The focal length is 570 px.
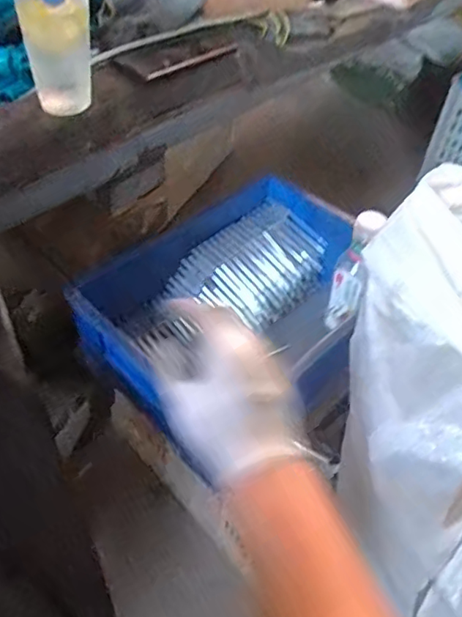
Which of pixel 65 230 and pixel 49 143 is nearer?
pixel 49 143

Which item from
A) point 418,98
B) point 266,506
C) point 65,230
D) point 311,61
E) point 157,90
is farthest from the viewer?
point 418,98

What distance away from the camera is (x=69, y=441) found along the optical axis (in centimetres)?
101.1

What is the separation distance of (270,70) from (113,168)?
1.107 feet

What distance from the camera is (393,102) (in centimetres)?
191.6

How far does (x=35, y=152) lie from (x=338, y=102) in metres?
1.483

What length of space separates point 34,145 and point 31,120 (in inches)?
1.39

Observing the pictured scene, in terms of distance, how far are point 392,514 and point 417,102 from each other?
1.785 m

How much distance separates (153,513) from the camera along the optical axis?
3.254 ft

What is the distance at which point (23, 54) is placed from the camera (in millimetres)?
626

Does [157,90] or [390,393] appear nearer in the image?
[390,393]

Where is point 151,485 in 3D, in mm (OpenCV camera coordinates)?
(-139, 306, 1007)

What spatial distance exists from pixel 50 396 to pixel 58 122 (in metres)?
0.541

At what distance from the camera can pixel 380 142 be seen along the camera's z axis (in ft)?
6.716

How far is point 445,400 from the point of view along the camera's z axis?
17.47 inches

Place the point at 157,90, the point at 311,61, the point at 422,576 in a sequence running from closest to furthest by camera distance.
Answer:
the point at 422,576 < the point at 157,90 < the point at 311,61

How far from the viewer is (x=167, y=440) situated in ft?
3.342

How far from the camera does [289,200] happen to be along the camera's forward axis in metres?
0.943

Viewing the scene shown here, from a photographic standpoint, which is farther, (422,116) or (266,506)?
(422,116)

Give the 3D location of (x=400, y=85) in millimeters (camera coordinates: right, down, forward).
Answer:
(549, -726, 1851)

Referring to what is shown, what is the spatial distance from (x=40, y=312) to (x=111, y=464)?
1.310 ft

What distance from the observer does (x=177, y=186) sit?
137.5 centimetres

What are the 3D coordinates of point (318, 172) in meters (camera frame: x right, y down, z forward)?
(0.321, -0.502, 2.106)
